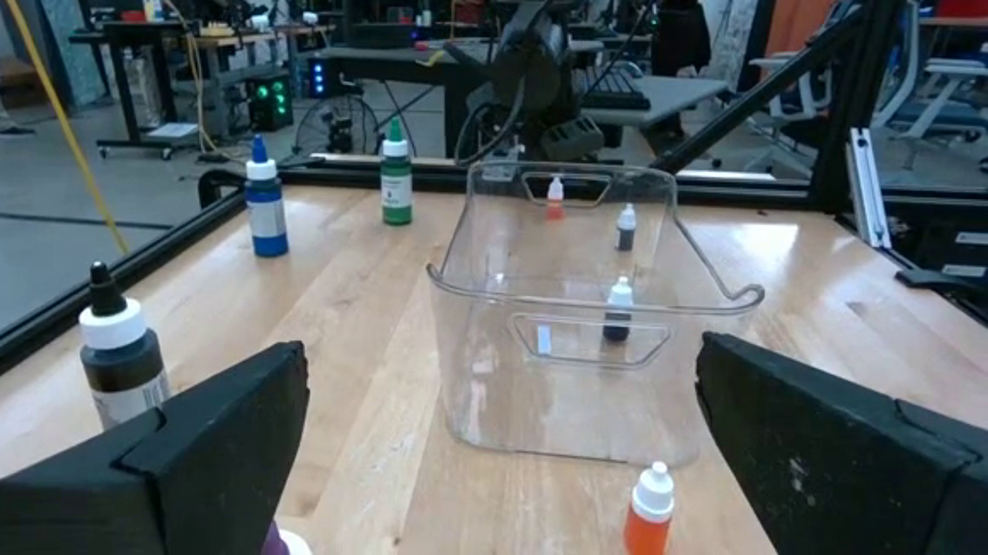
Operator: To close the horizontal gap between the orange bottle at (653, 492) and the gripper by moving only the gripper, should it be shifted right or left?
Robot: right
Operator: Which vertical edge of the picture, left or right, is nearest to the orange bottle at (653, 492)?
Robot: right
